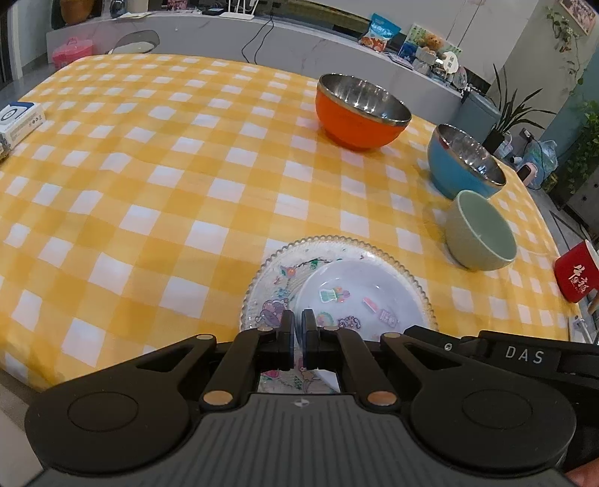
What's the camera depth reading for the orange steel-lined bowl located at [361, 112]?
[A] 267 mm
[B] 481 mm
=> A
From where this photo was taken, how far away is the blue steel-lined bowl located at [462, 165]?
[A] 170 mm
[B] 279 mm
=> B
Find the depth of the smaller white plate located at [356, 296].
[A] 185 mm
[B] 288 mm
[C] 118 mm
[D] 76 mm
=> A
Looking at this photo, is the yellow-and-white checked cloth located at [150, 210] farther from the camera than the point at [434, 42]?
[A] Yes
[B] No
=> B
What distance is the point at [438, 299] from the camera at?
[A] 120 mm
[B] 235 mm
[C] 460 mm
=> B
